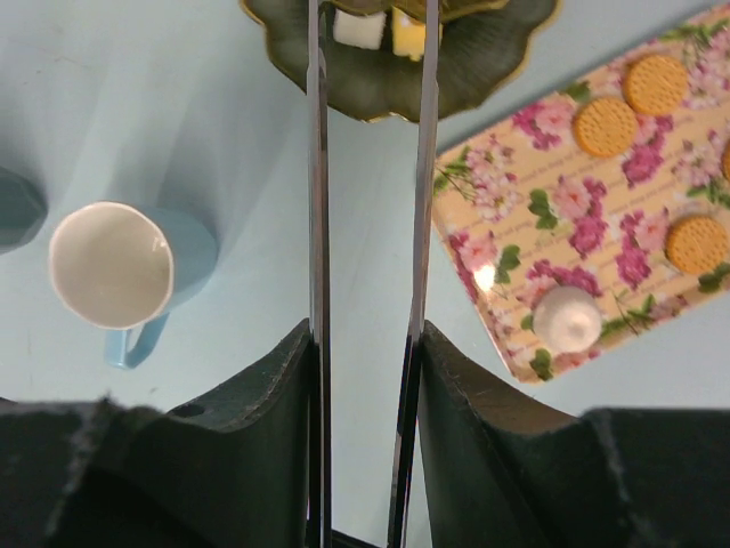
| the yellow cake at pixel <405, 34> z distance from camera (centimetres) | 32.9 |
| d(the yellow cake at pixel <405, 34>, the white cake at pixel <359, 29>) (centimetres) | 3.4 |
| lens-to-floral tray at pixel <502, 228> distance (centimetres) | 37.9 |
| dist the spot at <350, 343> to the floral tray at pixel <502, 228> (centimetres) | 16.5 |
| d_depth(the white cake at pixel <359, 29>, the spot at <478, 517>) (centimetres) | 25.9 |
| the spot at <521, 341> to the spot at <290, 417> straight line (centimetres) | 33.9 |
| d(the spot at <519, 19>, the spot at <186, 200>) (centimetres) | 30.7 |
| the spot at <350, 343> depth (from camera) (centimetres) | 40.0 |
